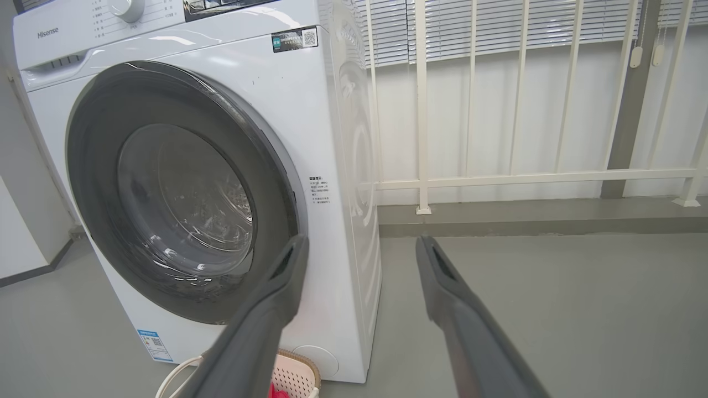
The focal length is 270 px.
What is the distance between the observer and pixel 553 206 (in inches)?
50.06

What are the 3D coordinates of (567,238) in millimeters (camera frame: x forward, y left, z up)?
(1089, -903, -167)

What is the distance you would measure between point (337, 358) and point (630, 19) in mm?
1518

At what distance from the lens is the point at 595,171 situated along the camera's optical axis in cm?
116.6

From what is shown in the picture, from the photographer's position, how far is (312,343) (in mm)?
557

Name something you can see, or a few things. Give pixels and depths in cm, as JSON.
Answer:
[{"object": "white railing", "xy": [497, 179], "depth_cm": 120.8}, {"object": "low kerb", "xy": [525, 218], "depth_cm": 121.1}, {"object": "basket", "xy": [293, 376], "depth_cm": 52.9}, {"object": "washing machine", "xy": [326, 110], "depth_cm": 40.1}]

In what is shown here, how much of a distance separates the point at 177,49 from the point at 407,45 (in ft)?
3.241

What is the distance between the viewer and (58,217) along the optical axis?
4.614 feet

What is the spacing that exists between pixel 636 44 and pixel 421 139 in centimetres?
90.1

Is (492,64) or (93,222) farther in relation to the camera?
(492,64)

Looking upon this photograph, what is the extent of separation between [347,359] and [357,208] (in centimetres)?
31.4

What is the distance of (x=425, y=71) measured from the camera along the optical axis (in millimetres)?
1126

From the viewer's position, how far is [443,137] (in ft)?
4.190

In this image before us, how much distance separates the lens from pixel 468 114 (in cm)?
121.4

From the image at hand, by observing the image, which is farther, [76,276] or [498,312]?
[76,276]

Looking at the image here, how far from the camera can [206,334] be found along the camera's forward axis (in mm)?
618

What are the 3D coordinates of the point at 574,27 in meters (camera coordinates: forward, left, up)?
(1.031, -0.907, 0.688)

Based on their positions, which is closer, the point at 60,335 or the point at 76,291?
the point at 60,335
